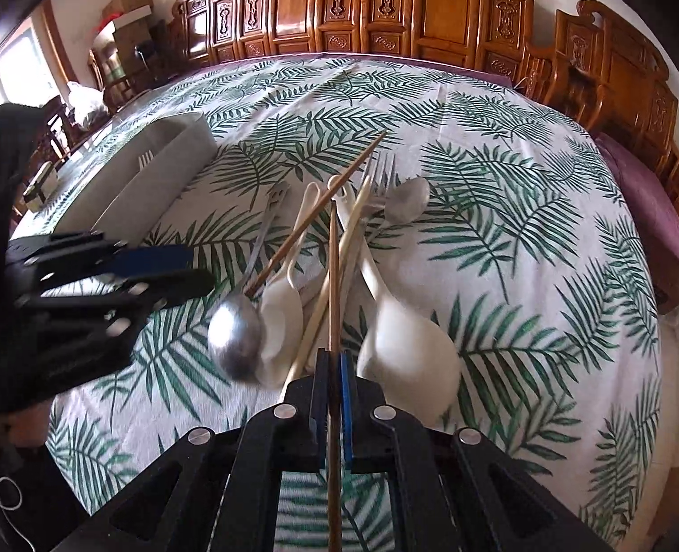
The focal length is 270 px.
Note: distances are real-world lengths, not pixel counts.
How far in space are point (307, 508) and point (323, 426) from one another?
78 mm

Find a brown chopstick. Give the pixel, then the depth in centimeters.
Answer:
(333, 266), 15.4 centimeters

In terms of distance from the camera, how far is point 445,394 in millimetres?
115

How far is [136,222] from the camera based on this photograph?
0.20 m

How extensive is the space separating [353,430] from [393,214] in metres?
0.16

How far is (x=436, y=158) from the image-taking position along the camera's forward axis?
0.769 feet

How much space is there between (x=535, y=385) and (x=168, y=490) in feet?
0.59

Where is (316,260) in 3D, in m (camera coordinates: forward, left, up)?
(0.181, 0.015, 0.010)

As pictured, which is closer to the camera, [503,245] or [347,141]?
[503,245]

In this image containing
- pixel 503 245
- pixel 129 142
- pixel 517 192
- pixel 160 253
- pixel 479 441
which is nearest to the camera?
pixel 479 441

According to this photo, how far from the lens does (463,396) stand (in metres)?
0.13

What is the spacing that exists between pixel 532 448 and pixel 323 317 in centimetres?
14.9

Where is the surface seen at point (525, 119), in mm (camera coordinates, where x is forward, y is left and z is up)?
(301, -288, 248)

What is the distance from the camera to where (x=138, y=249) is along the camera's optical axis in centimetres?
12.6

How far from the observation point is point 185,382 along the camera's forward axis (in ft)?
0.46

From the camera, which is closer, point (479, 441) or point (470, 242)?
point (479, 441)

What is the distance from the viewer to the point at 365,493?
0.10 metres

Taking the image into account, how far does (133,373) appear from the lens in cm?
14.4
